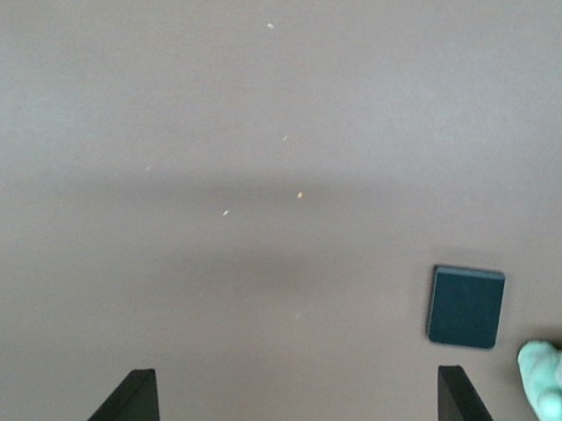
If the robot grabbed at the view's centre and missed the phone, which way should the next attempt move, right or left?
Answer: right
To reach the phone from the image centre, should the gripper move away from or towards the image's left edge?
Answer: away from
